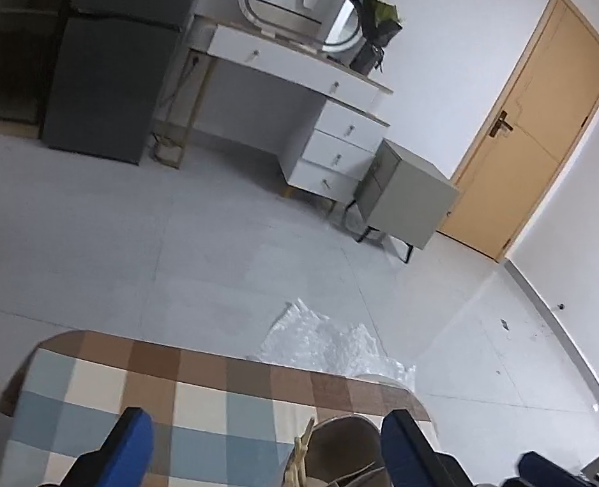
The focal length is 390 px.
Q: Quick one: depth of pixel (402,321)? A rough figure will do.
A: 1.5 meters
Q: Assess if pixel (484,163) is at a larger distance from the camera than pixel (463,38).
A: yep
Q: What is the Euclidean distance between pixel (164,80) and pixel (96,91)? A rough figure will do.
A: 0.3 meters
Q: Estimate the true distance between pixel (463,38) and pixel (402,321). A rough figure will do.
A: 1.8 meters
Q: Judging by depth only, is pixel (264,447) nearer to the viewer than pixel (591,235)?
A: yep
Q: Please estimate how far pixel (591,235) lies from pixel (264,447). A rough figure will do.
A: 3.0 meters
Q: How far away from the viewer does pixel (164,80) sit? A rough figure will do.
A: 1.5 meters
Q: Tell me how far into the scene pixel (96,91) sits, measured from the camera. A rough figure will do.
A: 1.4 meters
